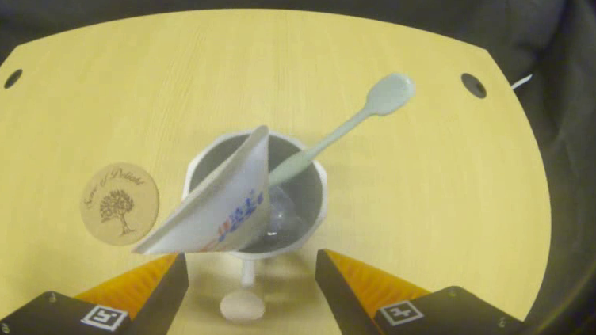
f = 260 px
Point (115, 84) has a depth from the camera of 233 millimetres.
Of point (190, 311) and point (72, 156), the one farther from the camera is point (72, 156).
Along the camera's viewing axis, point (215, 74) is 256 millimetres out.
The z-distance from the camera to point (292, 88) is 261 millimetres.
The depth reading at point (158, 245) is 49 millimetres.
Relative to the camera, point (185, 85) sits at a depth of 245 millimetres.
